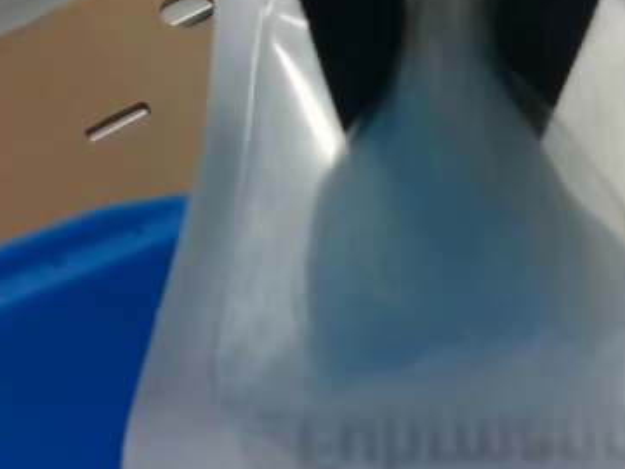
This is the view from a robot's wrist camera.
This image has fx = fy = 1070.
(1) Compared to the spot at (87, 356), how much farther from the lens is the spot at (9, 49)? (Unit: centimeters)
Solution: 21.1cm
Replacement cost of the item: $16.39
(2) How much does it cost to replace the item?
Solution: $16.39
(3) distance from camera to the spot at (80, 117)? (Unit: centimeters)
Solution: 44.8cm
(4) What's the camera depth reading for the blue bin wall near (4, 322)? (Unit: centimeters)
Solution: 24.2cm
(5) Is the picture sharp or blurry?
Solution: Blurry
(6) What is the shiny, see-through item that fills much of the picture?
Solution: It is a clear plastic bag or package.
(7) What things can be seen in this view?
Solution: Plastic bag, dark gripper fingers, blue bin, tan slotted panel
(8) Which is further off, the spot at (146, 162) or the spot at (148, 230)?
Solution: the spot at (146, 162)
